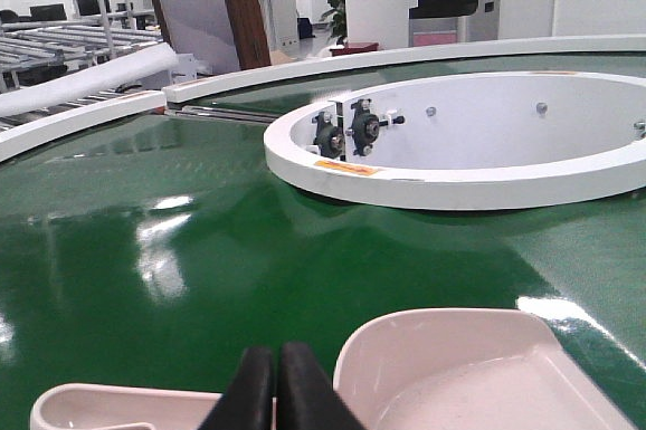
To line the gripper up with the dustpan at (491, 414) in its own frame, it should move 12.4 cm to the right and 13.0 cm down.
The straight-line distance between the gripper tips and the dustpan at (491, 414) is 23.5 cm.
